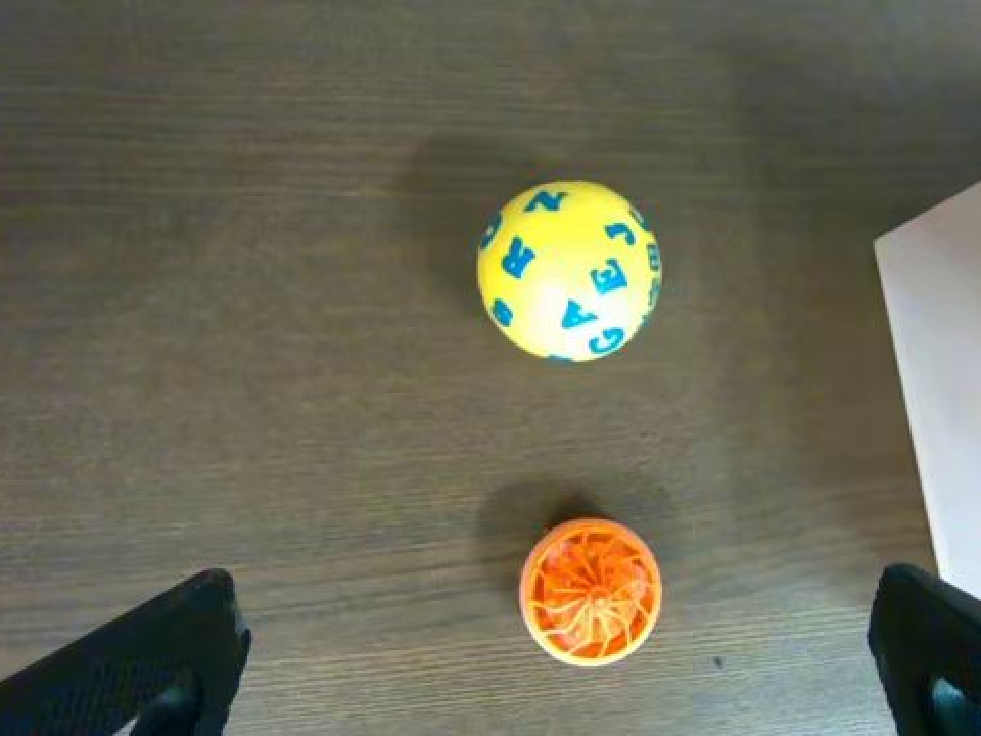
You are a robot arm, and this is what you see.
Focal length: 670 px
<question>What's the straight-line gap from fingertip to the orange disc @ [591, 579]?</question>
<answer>0.148 meters, roughly.</answer>
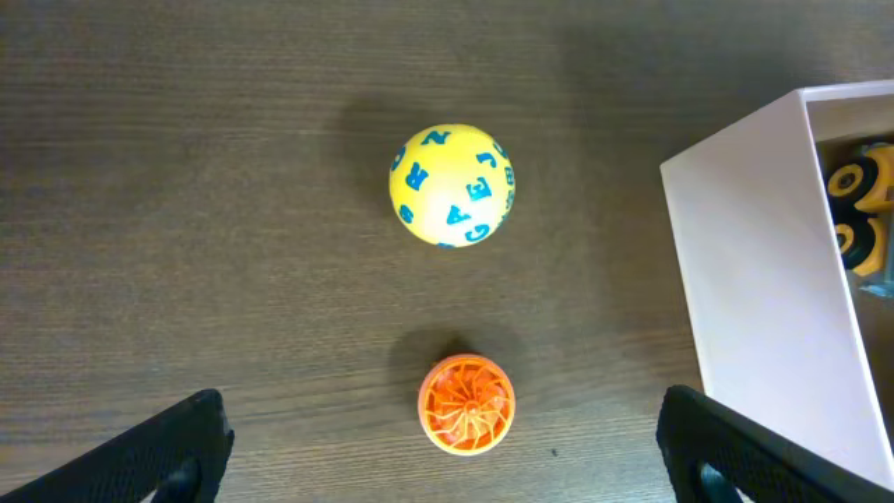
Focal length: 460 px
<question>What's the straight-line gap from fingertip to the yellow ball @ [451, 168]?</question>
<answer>0.141 meters, roughly.</answer>
